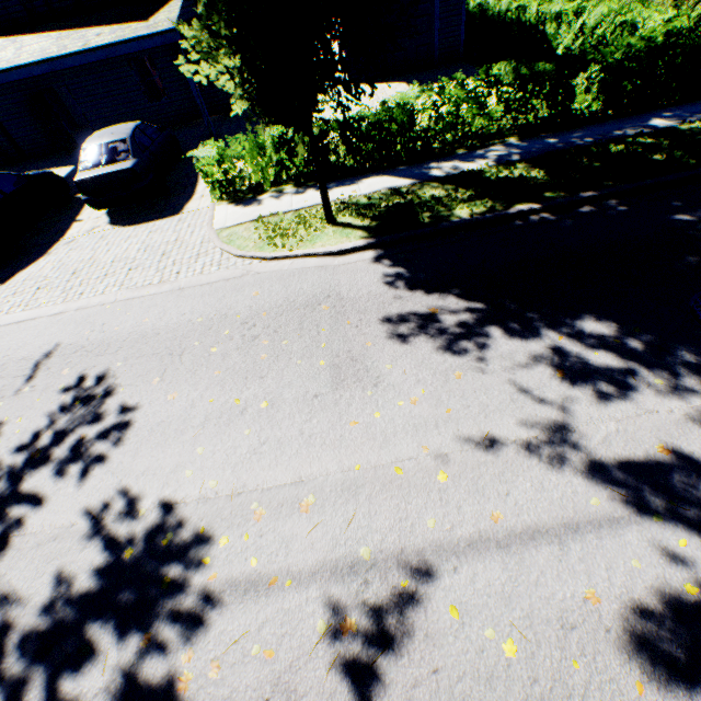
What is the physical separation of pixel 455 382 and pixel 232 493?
2.98 meters

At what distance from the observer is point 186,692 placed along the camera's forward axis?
291 cm

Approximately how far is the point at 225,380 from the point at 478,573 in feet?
12.8

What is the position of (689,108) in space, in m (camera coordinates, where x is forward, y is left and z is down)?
(8.45, -8.18, -5.82)

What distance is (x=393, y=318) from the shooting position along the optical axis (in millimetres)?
5469

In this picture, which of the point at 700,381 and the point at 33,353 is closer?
the point at 700,381

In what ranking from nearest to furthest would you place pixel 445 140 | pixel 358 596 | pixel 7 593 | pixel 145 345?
1. pixel 358 596
2. pixel 7 593
3. pixel 145 345
4. pixel 445 140

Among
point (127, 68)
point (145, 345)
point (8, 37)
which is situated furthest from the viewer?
point (127, 68)

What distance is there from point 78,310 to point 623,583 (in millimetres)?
9154

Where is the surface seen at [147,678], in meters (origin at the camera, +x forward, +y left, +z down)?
(3.01, 1.75, 2.82)

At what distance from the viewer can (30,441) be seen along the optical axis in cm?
496

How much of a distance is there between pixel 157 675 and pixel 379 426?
301cm

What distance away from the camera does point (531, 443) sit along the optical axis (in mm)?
3811

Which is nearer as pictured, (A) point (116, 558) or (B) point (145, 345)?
(A) point (116, 558)

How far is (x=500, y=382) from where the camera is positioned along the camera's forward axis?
14.4 ft

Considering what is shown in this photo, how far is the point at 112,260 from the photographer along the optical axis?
321 inches

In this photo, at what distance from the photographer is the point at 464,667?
274cm

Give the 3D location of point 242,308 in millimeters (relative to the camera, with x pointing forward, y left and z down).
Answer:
(6215, 1913, -748)

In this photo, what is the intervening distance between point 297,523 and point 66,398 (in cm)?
437

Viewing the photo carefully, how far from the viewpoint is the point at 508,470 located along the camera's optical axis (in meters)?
3.66

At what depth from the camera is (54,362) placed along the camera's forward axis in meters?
6.05

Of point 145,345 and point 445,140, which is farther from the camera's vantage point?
point 445,140

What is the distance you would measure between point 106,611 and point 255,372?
2.97 metres
